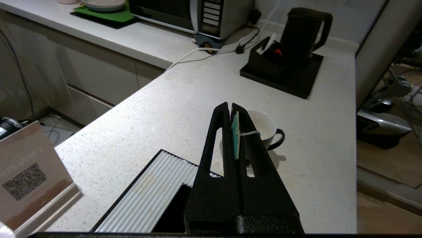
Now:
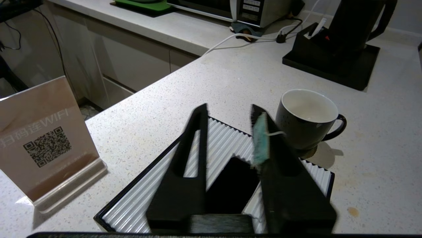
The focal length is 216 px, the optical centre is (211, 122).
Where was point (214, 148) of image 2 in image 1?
[168, 179]
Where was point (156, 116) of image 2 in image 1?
[125, 136]
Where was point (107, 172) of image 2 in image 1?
[82, 194]
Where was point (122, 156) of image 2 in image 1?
[94, 178]
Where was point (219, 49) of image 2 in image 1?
[182, 63]
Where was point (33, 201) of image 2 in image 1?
[13, 230]
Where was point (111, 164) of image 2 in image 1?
[85, 186]
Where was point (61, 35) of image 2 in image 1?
[17, 43]
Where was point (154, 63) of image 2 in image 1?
[120, 74]
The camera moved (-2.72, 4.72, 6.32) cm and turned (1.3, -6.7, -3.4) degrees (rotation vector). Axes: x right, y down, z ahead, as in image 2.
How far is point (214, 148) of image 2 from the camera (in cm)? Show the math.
Same point in image 1: (168, 179)
Lens distortion: small
Corrected for the turn = (168, 179) rotated by (-1.3, 6.7, 3.4) degrees = (190, 181)
Disparity in y = 181 − 148 = 33 px
Pixels from centre = 181 − 122 = 59 px
Depth = (focal length × move down − pixels from centre × move ahead) / disparity = (216 × 4.72 − 59 × 6.32) / 33 = (1019.52 − 372.88) / 33 = 646.64 / 33 = 19.6 cm
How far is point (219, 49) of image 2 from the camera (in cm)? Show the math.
Same point in image 1: (182, 63)
Lens distortion: small
Corrected for the turn = (182, 63) rotated by (-1.3, 6.7, 3.4) degrees = (211, 68)
Disparity in y = 68 − 49 = 19 px
Pixels from centre = 68 − 122 = -54 px
Depth = (focal length × move down − pixels from centre × move ahead) / disparity = (216 × 4.72 − (-54) × 6.32) / 19 = (1019.52 − (-341.28)) / 19 = 1360.8 / 19 = 71.6 cm
